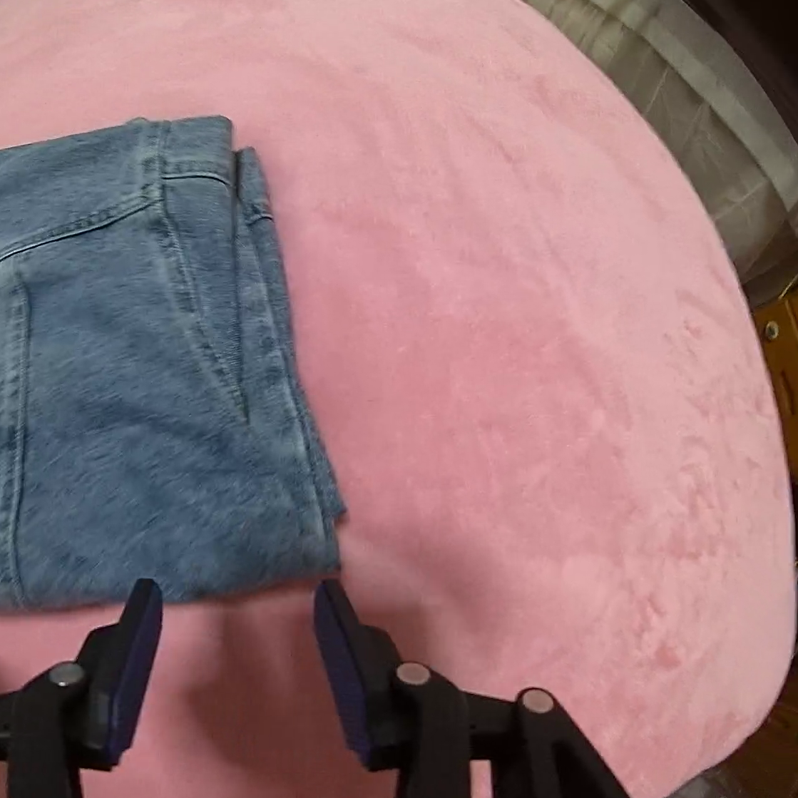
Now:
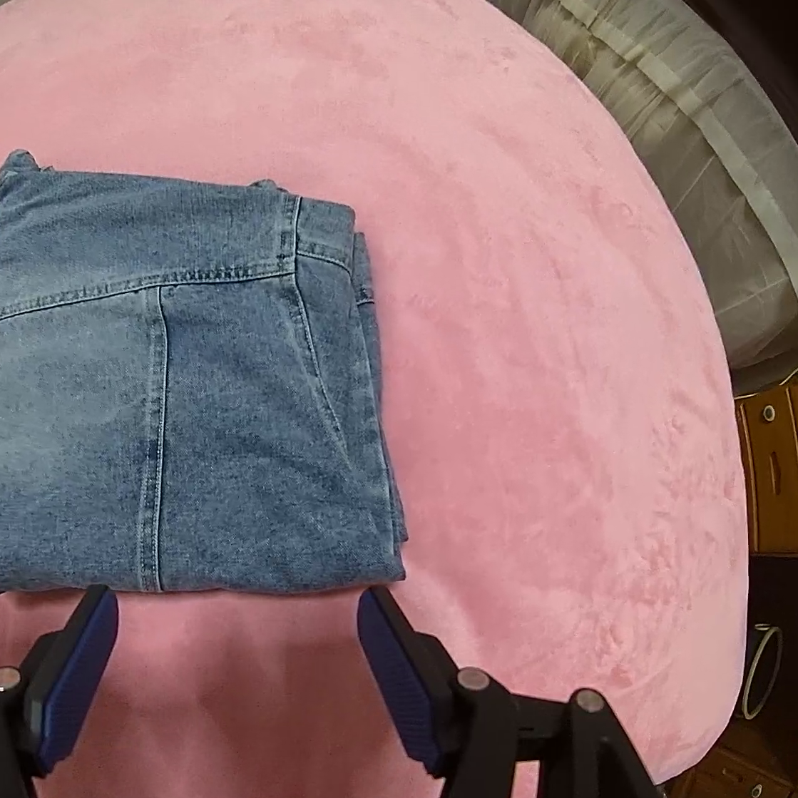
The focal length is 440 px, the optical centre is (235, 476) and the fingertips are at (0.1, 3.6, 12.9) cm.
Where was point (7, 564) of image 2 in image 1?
out of view
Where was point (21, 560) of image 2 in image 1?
out of view
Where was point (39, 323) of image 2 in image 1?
out of view
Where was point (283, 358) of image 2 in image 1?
[145, 297]
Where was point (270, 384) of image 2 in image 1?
[133, 331]
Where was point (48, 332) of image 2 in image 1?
out of view
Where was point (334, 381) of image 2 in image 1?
[220, 314]
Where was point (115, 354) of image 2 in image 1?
out of view
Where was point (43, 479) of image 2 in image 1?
out of view
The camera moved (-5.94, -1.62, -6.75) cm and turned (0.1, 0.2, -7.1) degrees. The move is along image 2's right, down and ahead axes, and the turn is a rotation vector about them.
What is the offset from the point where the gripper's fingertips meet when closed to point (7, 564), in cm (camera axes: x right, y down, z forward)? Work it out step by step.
Same point in image 1: out of view, so can't triangulate
Estimated depth ≈ 25.0 cm
Right of the camera ≈ -14.6 cm
Down from the camera ≈ 5.6 cm
Offset = (right, down, depth) − fingertips = (-14.6, 5.6, 25.0) − (0.1, 3.6, 12.9) = (-14.7, 2.0, 12.1) cm
Between the fingers? no
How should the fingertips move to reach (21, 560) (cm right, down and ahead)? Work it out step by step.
Same point in image 1: out of view, so can't triangulate
Estimated depth ≈ 25.0 cm
Right of the camera ≈ -13.4 cm
Down from the camera ≈ 5.2 cm
Offset = (right, down, depth) − fingertips = (-13.4, 5.2, 25.0) − (0.1, 3.6, 12.9) = (-13.5, 1.6, 12.1) cm
Between the fingers? no
